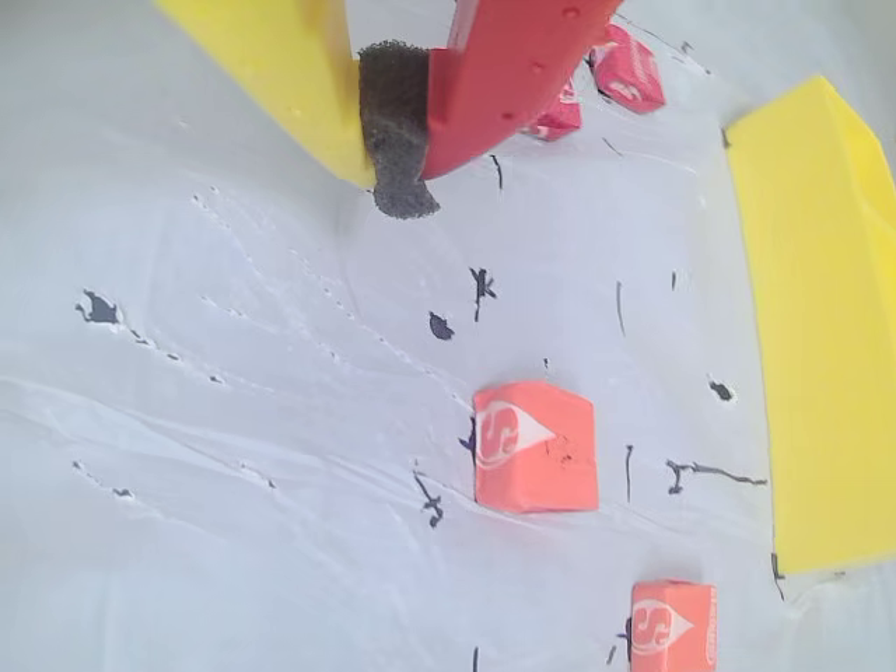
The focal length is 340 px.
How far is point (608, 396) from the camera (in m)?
0.354
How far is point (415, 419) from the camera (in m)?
0.280
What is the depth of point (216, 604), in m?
0.212
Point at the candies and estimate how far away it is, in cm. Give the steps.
Position in the image: (534, 445)
Edges: (532, 381), (536, 511)
Size in pixels = √((536 − 532)² + (511 − 381)²) = 130 px
True size ≈ 9.7 cm
Depth = focal length × true size ÷ size in pixels = 340 × 9.7 ÷ 130 = 25.4 cm
